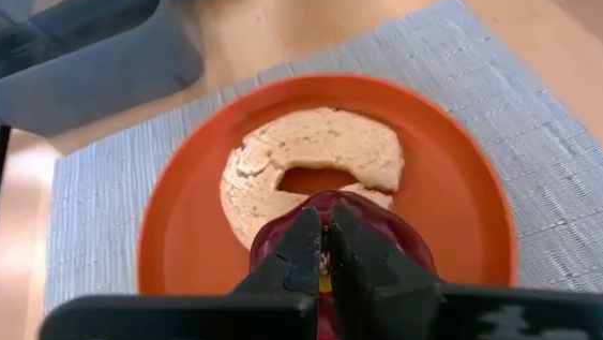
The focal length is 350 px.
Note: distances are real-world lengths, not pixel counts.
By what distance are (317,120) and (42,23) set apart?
0.307 m

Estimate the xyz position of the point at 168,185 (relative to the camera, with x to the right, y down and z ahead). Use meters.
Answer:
(-0.089, 0.010, 0.227)

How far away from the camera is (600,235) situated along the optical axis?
0.180 metres

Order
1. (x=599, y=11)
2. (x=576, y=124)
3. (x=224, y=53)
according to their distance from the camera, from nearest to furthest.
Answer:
1. (x=576, y=124)
2. (x=599, y=11)
3. (x=224, y=53)

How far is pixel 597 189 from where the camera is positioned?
0.190 m

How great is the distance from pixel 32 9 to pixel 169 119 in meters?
0.193

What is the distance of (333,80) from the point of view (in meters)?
0.230

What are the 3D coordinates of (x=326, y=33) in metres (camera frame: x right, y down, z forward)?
(0.020, -0.112, 0.286)

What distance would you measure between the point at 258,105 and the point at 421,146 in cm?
11.0

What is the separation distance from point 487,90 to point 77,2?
1.219 ft

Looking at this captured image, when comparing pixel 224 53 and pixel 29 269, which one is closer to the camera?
pixel 29 269

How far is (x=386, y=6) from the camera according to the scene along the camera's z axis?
284 mm

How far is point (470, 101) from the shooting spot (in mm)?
229

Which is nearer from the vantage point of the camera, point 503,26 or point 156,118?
point 503,26

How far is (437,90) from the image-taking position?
23.8 cm

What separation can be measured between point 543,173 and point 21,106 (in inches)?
14.42

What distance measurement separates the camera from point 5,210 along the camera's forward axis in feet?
0.922

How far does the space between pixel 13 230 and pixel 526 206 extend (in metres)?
0.367

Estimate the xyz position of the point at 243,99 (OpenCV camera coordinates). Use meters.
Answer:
(-0.040, -0.049, 0.238)

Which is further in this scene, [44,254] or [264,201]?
[44,254]

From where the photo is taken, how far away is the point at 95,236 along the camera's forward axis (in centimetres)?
24.8

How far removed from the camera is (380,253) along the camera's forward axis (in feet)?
0.235

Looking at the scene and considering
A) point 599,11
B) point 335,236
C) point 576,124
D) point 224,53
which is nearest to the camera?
point 335,236
